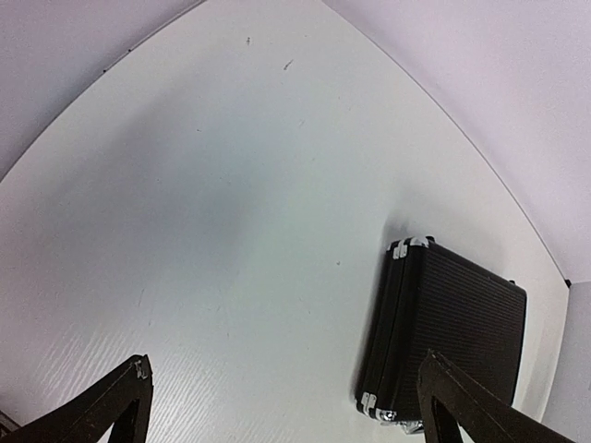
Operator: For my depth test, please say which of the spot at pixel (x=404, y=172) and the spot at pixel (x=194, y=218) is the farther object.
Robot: spot at pixel (x=404, y=172)
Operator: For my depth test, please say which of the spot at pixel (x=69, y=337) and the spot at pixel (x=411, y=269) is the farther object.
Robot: spot at pixel (x=411, y=269)
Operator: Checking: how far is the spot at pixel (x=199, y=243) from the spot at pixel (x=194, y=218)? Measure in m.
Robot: 0.025
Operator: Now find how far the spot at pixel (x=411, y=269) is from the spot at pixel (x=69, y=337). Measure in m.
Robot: 0.349
